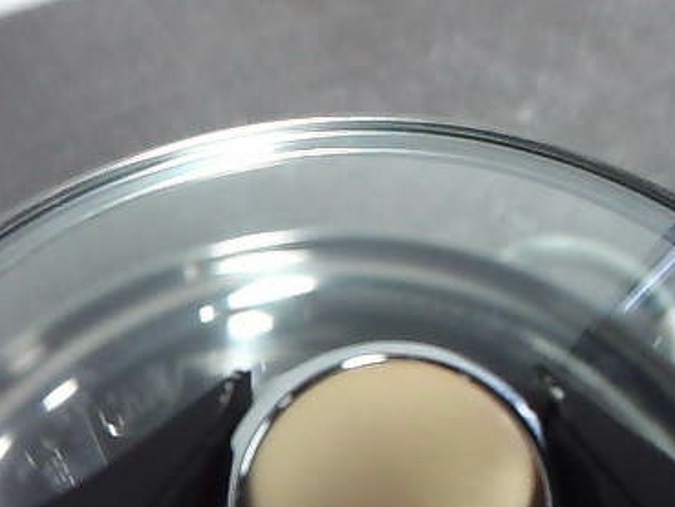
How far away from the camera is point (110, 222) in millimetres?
186

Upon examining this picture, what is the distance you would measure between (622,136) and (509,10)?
147 mm

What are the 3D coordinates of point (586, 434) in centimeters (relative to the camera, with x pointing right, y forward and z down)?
(3.2, 10.5, 2.3)

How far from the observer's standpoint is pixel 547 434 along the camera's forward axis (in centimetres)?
11.2

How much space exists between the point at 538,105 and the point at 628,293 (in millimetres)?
370

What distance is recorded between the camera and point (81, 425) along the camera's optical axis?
0.174 metres

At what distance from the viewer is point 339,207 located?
7.61 inches

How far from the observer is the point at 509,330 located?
0.182 m

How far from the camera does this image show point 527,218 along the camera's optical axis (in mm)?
187

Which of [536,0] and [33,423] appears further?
[536,0]

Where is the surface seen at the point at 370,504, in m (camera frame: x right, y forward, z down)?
(0.004, 0.097, 0.029)

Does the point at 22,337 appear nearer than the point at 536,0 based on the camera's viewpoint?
Yes

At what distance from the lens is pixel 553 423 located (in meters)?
0.110

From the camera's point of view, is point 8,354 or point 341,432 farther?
point 8,354

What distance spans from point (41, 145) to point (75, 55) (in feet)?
0.289

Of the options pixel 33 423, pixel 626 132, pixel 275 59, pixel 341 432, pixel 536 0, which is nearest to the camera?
pixel 341 432

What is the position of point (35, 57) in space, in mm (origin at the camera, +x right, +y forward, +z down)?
(-197, 557, -129)

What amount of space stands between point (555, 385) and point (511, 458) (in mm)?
28

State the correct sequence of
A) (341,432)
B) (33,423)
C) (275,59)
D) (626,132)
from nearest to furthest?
(341,432)
(33,423)
(626,132)
(275,59)

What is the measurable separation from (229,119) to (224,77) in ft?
0.139

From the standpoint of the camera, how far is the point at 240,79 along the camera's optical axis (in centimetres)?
54.2

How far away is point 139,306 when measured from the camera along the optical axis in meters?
0.183

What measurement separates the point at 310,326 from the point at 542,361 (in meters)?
0.052
